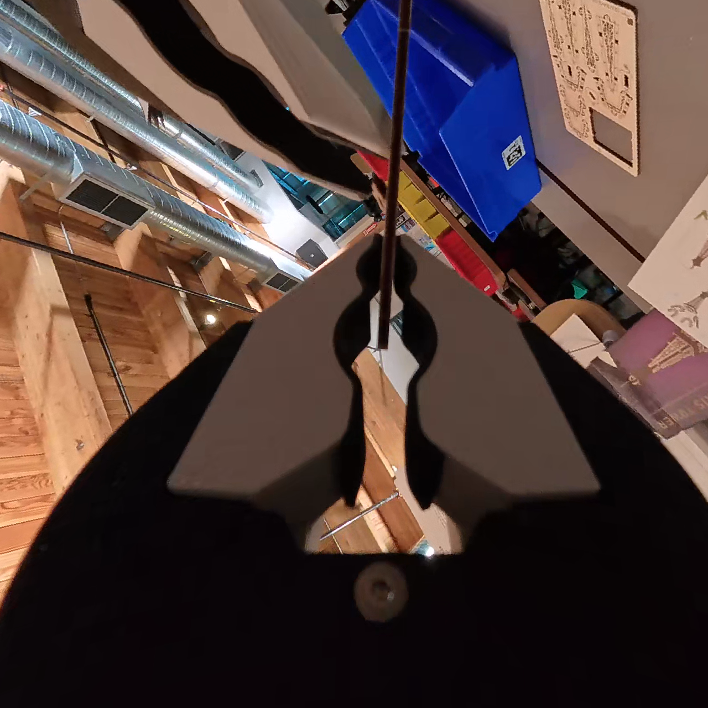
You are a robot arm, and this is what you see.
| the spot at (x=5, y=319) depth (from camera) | 328 cm. |
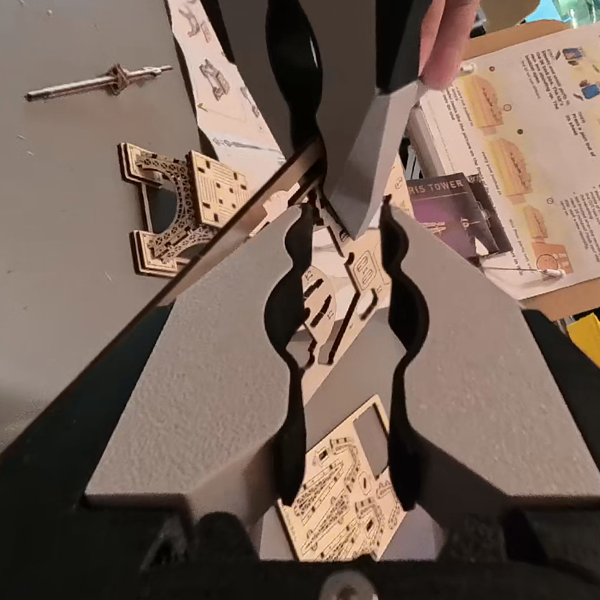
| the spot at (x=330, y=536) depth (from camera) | 33 cm. |
